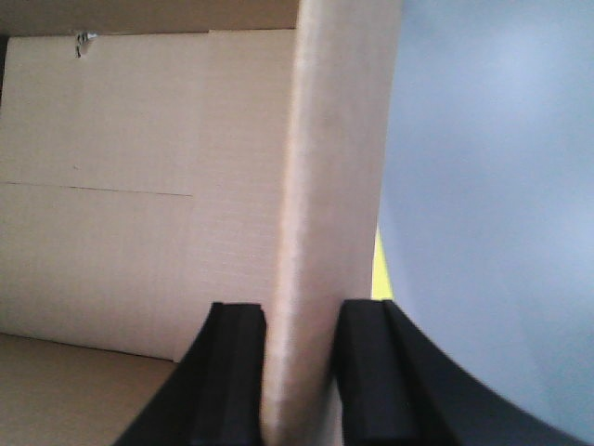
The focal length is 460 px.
the spot at column 223, row 71 vs the spot at column 82, row 423 farther: The spot at column 223, row 71
the spot at column 58, row 367 range from camera: 33.3 centimetres
sensor-to-spot at column 239, row 75 distance: 34.2 centimetres
the spot at column 82, row 85 to the spot at column 239, row 75 dist: 13.9 centimetres
the spot at column 95, row 104 distance from lens: 37.5 centimetres
